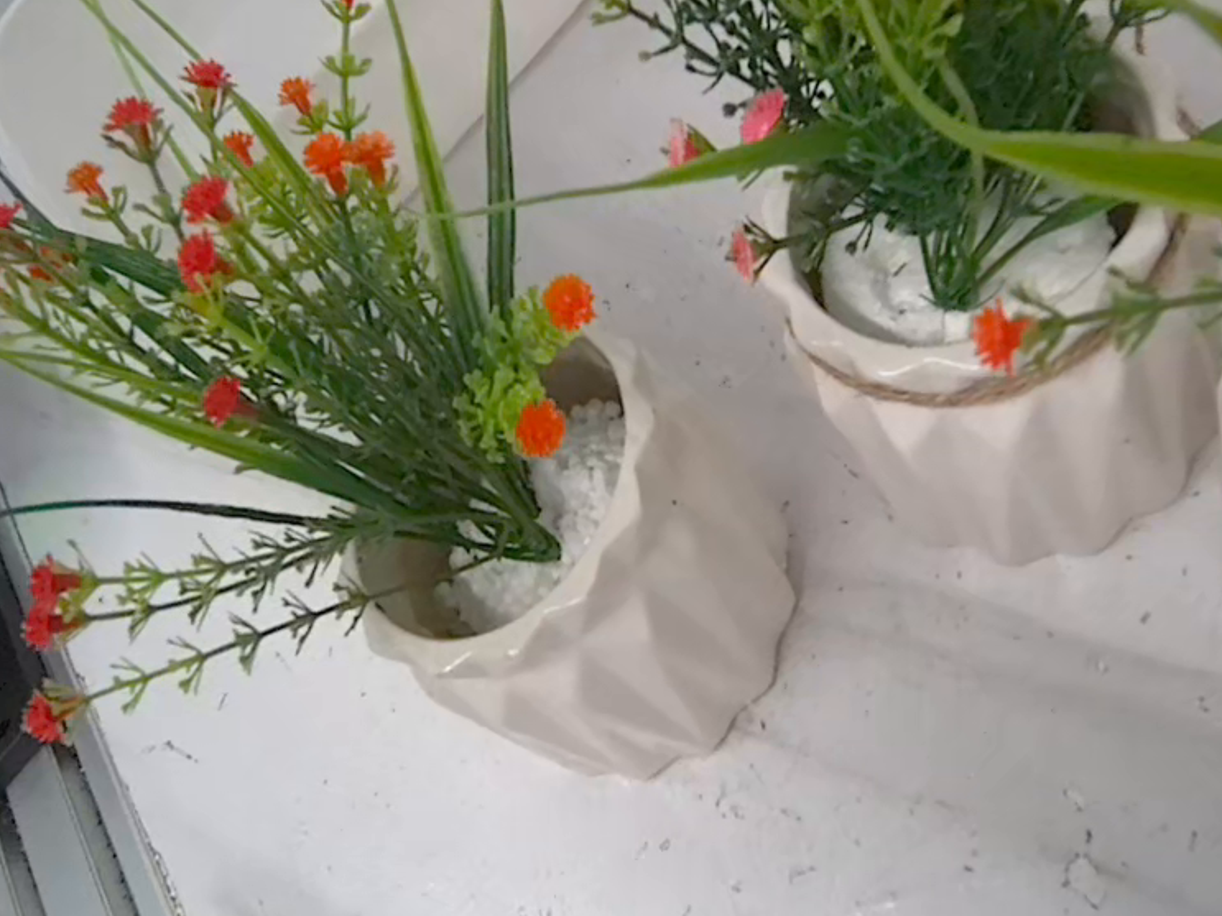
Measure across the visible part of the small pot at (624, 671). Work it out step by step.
Actual size ≈ 8.1 cm
Opposite edges: (465, 716), (736, 453)
Size in the image = √((736 − 465)² + (716 − 453)²) = 378 px
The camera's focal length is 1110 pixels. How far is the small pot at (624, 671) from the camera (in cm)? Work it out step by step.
Distance = focal length × actual size / size in the image = 1110 × 8.1 / 378 = 23.8 cm
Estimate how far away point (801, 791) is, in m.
0.262
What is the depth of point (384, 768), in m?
0.319
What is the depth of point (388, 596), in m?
0.236
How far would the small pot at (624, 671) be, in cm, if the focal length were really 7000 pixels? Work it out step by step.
Distance = focal length × actual size / size in the image = 7000 × 8.1 / 378 = 150.0 cm
